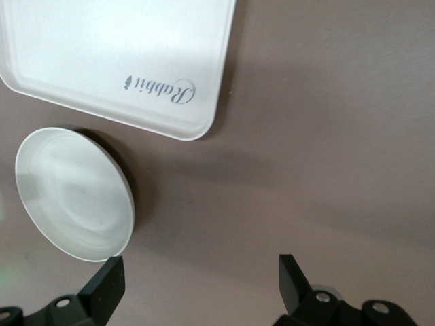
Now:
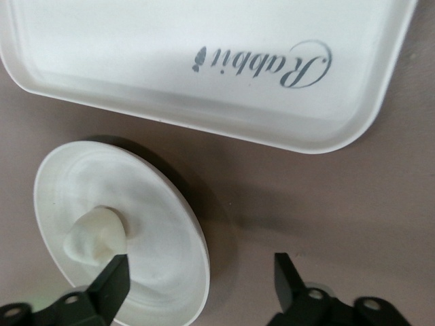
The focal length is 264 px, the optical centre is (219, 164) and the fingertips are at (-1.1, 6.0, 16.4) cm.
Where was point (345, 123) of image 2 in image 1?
[202, 124]
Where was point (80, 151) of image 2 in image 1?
[51, 135]
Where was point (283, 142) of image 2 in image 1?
[172, 134]
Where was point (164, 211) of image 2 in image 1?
[107, 177]
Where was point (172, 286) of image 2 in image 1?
[114, 230]
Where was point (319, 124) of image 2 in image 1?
[191, 124]
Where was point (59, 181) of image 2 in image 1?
[34, 156]
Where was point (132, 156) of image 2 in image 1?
[87, 139]
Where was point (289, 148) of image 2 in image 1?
[175, 137]
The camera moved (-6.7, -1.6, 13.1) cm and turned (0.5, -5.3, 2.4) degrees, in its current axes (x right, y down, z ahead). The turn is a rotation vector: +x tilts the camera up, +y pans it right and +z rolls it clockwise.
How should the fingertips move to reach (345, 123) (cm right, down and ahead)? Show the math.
Same point in image 1: (202, 124)
Lens distortion: small
With the camera's turn undone = (202, 124) rotated by (-0.5, 5.3, -2.4) degrees = (225, 127)
Shift in x = 225 - 345 = -120 px
Pixels from centre = 225 - 219 = 6 px
Depth = (focal length * move right - pixels from centre * move ahead) / shift = (264 * (-6.7) - 6 * 13.1) / (-120) = (-1768.8 - 78.6) / (-120) = -1847.4 / (-120) = 15.4 cm
Right of the camera = (x - centre x) * depth / focal length = (345 - 219) * 15.4 / 264 = 7.4 cm
Down from the camera = (y - centre y) * depth / focal length = (123 - 164) * 15.4 / 264 = -2.4 cm
From the fingertips = (right, down, depth) - fingertips = (7.4, -2.4, 15.4) - (-1.1, 6.0, 16.4) = (8.5, -8.4, -1.0) cm
If I closed now, would that point be between the fingertips? no
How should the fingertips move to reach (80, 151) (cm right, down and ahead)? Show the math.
Same point in image 1: (51, 135)
Lens distortion: small
With the camera's turn undone = (51, 135) rotated by (-0.5, 5.3, -2.4) degrees = (83, 145)
Shift in y = 145 - 151 = -6 px, too small to triangulate
Depth ~ 23.5 cm
Right of the camera = (x - centre x) * depth / focal length = (80 - 219) * 23.5 / 264 = -12.4 cm
Down from the camera = (y - centre y) * depth / focal length = (151 - 164) * 23.5 / 264 = -1.2 cm
From the fingertips = (right, down, depth) - fingertips = (-12.4, -1.2, 23.5) - (-1.1, 6.0, 16.4) = (-11.3, -7.2, 7.1) cm
If I closed now, would that point be between the fingertips? no
